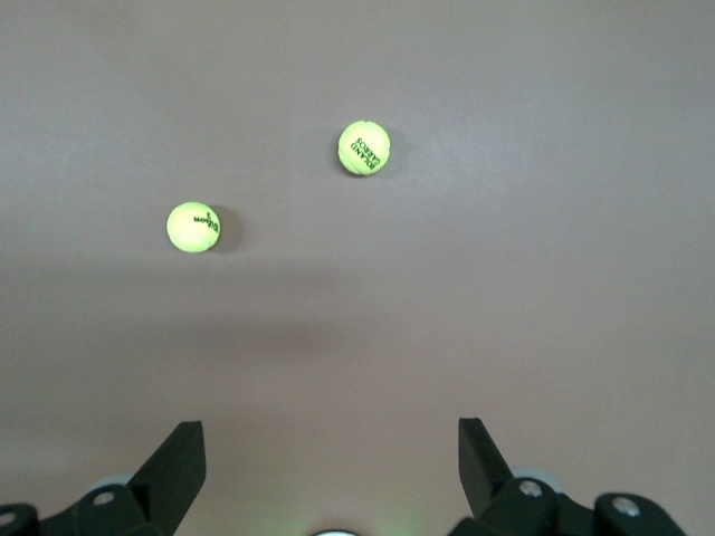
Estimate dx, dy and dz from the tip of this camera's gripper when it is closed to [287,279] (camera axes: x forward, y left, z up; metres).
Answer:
(0.469, 0.095, 0.045)

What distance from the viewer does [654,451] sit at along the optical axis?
0.669 meters

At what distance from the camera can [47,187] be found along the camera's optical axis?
2.013 ft

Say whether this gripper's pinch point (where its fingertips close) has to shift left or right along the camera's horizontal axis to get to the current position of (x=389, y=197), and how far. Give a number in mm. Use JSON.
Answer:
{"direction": "right", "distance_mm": 52}

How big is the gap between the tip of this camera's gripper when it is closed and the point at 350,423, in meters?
0.535

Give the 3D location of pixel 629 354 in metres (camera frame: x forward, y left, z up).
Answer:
(0.645, -0.406, -0.128)

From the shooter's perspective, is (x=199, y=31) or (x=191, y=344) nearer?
(x=199, y=31)

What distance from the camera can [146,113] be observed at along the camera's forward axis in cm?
59.8

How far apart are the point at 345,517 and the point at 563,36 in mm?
784

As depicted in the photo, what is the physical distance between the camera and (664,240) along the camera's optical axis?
61.8cm

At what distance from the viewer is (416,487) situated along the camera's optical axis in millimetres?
684

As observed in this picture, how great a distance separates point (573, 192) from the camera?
1.999 feet

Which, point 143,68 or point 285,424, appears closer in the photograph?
point 143,68

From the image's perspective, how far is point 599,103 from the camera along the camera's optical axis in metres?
0.590

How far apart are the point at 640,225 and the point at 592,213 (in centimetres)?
7.2

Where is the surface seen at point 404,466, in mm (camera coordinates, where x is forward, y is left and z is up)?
(678, -71, -310)

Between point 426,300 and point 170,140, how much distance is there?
1.412 ft

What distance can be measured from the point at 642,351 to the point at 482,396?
9.84 inches

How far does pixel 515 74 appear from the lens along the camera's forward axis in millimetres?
586

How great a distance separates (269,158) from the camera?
607mm

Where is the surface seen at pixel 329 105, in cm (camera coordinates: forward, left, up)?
(59.6, 4.3, 22.7)

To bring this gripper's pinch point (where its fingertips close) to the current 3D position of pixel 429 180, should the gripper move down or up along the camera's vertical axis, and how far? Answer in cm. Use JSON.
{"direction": "up", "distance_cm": 18.6}

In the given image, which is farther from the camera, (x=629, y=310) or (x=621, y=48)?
(x=629, y=310)

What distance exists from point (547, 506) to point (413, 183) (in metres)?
0.543

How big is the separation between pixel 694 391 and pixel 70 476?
0.984m
